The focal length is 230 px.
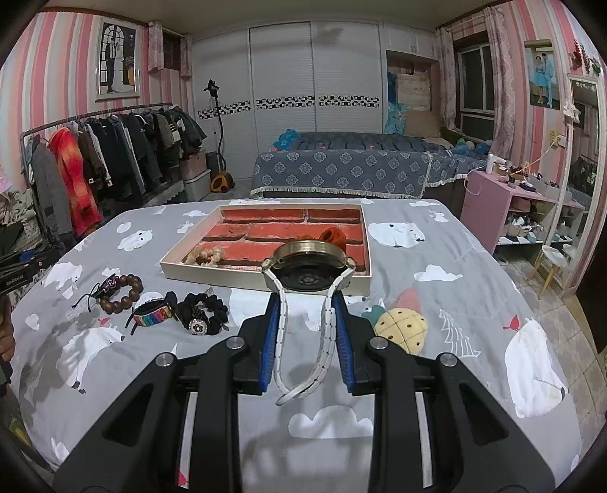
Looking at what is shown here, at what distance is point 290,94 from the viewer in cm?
297.4

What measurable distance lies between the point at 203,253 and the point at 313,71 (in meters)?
3.471

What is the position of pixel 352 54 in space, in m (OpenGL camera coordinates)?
(0.715, 2.725, -2.557)

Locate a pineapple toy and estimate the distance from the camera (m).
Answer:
(402,330), 0.196 m

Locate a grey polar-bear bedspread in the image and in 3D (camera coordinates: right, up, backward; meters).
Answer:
(474, 289), at (0.249, -0.070, -0.269)

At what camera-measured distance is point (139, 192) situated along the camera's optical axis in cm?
156.9

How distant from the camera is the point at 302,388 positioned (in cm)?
8.8

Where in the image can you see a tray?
[261, 280]

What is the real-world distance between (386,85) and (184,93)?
3.108m

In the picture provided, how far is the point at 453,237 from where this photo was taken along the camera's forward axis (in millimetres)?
390

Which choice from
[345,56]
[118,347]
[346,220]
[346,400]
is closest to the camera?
[346,400]

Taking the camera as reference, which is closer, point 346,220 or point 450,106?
point 346,220

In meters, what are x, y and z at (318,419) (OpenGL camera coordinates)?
(0.014, -0.153, -0.159)

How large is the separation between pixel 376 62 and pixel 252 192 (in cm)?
287.5

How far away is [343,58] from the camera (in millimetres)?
2605

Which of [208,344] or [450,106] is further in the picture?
[450,106]

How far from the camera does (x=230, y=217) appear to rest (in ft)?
1.757

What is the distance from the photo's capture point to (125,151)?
1354 millimetres

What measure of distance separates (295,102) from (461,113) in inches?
97.96

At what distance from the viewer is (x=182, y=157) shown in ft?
7.440
